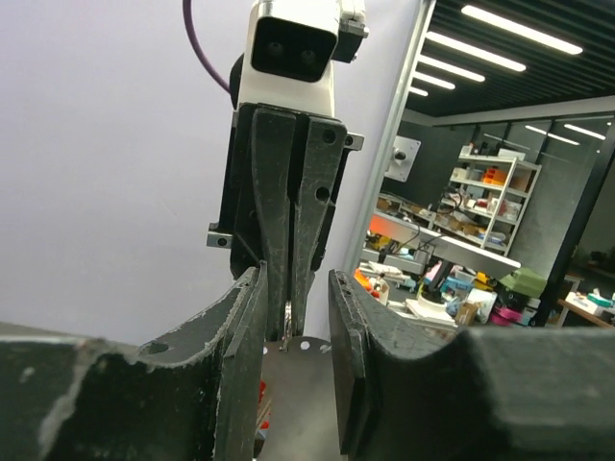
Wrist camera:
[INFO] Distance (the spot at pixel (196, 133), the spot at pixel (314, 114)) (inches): 25.5
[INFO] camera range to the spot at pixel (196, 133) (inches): 31.6
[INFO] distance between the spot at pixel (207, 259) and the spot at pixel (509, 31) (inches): 150.8
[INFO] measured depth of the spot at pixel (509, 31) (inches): 135.4
